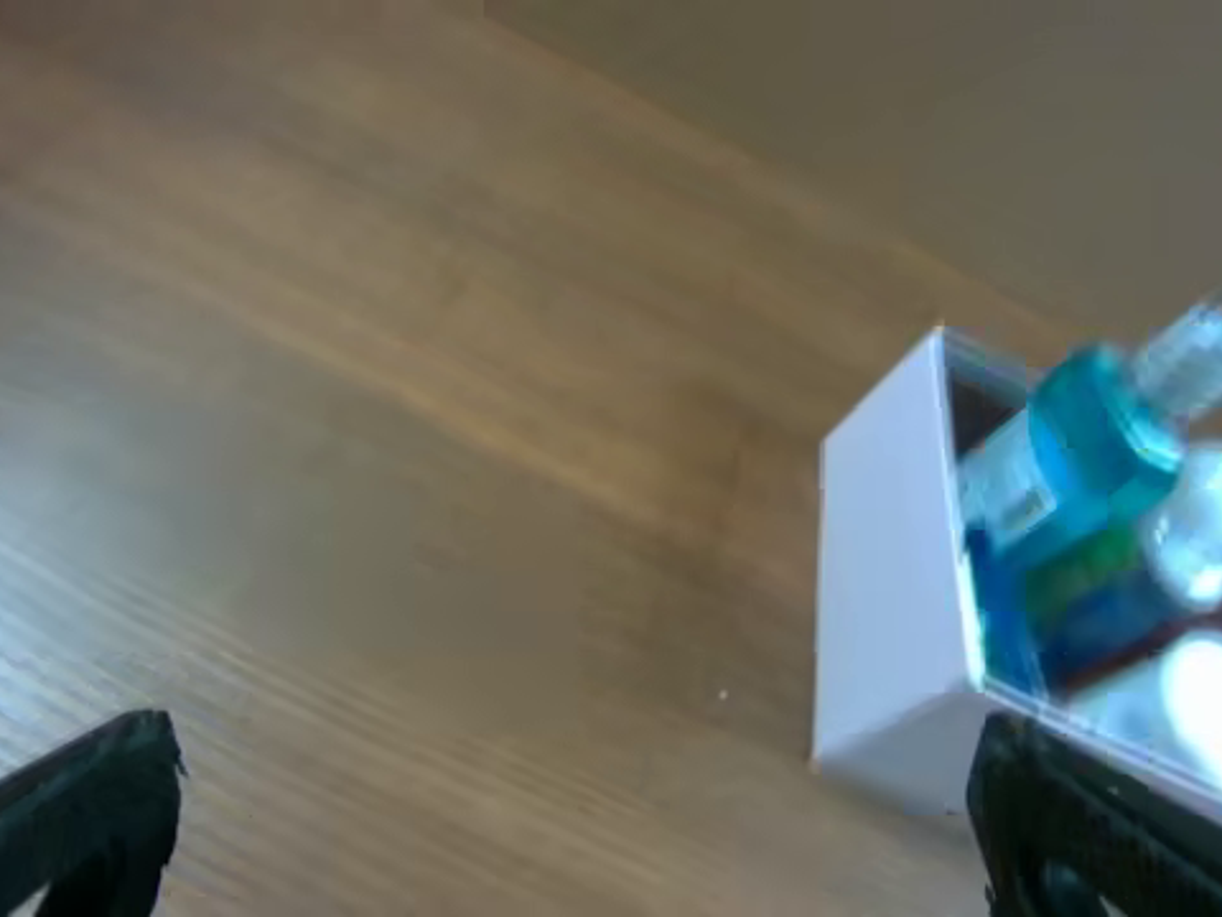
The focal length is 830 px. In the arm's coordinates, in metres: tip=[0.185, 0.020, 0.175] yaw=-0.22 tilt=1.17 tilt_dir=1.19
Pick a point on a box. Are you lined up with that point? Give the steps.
Box: at (892, 592)
Spot straight below the gripper: below the picture
Error right in the picture ≈ 0.189 m
Error up in the picture ≈ 0.135 m
Picture right, in the arm's axes = (cos(yaw), sin(yaw)) = (cos(-0.22), sin(-0.22)) = (0.976, -0.218)
Picture up, in the arm's axes = (-sin(yaw), cos(yaw)) = (0.218, 0.976)
Move = error right × picture right + error up × picture up = 0.189 × (0.976, -0.218) + 0.135 × (0.218, 0.976) = (0.214, 0.091) m
Goal = tip + move = (0.185, 0.020) + (0.214, 0.091) = (0.399, 0.111) m
Distance to move = √(0.214² + 0.091²) = 0.233 m
Lined up (within 0.02 m)? 0.233 ≥ 0.02, so no
